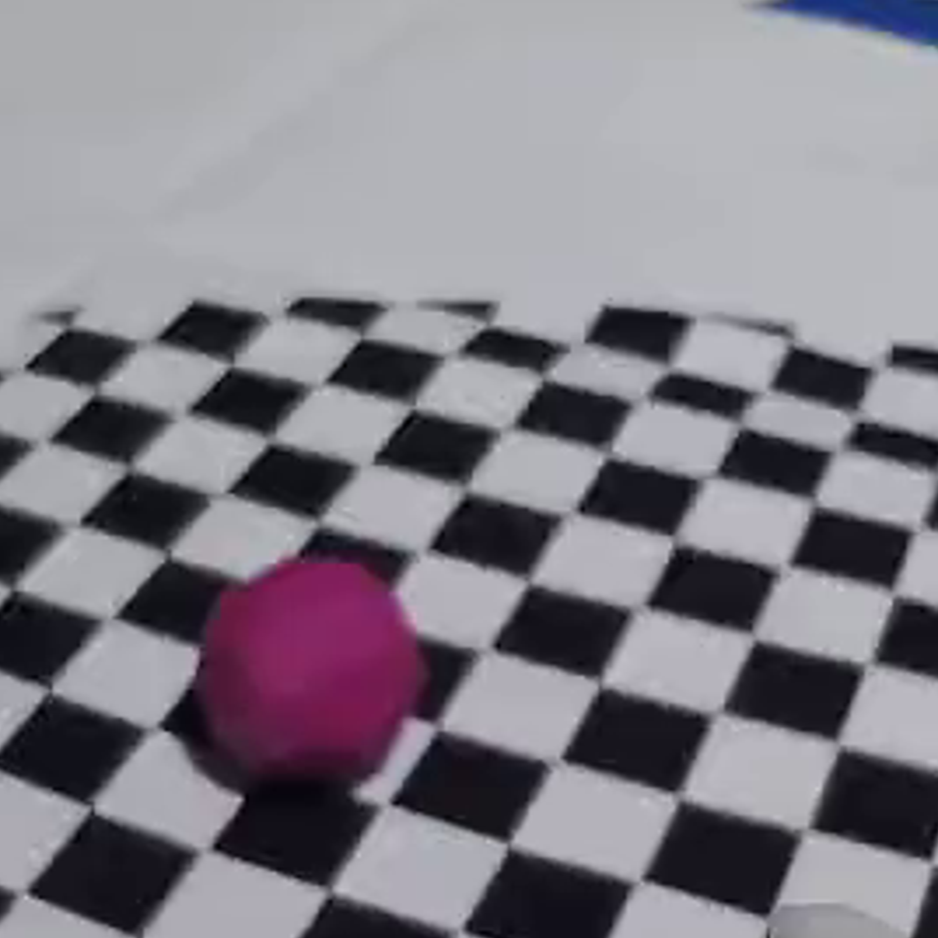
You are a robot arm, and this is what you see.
(1) What's the minimum gripper opening that fits around the pink ball?
Options: 0.05 meters | 0.03 meters
Solution: 0.03 meters
(2) Checking: how far is the pink ball from my camera right now?
Options: 0.15 meters | 0.95 meters | 0.51 meters | 0.27 meters
Solution: 0.27 meters
